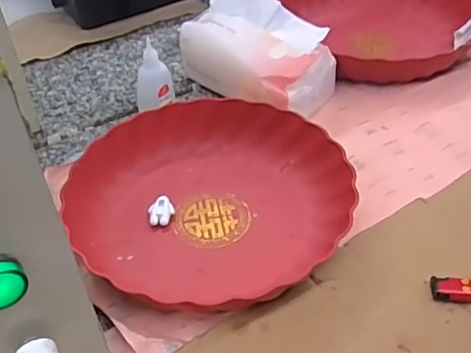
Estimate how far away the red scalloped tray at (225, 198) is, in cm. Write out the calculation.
Edge pixels: (59, 198), (358, 196)
Actual size ≈ 26.4 cm
Apparent size = √((358 - 59)² + (198 - 196)²) = 299 px
Focal length ≈ 550 px
Depth = focal length · actual size / apparent size = 550 · 26.4 / 299 = 48.6 cm
